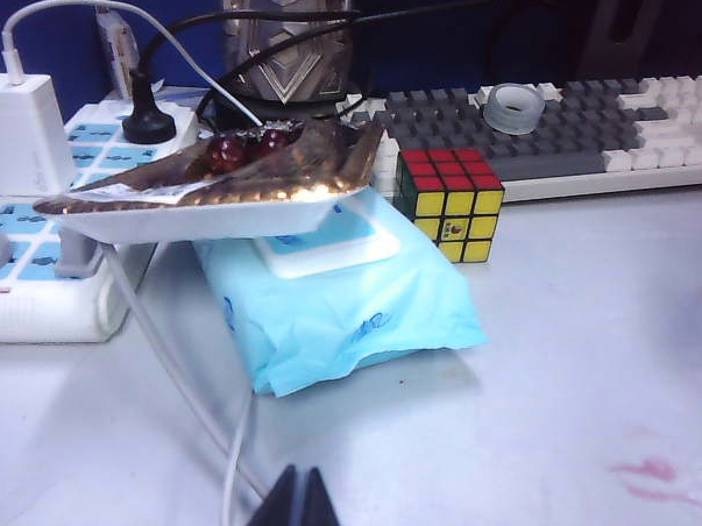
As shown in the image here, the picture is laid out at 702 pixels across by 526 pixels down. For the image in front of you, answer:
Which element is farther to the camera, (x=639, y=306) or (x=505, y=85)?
(x=505, y=85)

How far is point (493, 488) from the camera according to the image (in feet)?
0.739

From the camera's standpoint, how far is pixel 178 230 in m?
0.224

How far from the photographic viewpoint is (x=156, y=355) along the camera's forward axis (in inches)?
10.88

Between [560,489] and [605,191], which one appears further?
[605,191]

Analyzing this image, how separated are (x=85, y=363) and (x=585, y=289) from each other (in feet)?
0.951

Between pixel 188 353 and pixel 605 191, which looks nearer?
pixel 188 353

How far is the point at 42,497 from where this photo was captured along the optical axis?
0.217 meters

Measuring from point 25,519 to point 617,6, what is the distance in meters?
0.597

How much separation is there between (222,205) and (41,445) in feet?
0.452

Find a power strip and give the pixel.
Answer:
[40,212]

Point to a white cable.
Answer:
(207, 418)

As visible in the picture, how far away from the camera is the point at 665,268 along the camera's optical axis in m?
0.350

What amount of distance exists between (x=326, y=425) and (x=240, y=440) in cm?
3.9

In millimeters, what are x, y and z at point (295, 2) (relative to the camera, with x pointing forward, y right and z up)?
(426, -45, 209)

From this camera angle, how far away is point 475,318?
0.264 meters

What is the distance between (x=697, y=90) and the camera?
18.24 inches

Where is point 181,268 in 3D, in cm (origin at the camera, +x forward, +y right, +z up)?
(33.5, -10.7, -0.3)

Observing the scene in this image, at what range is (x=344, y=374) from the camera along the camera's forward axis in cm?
24.7
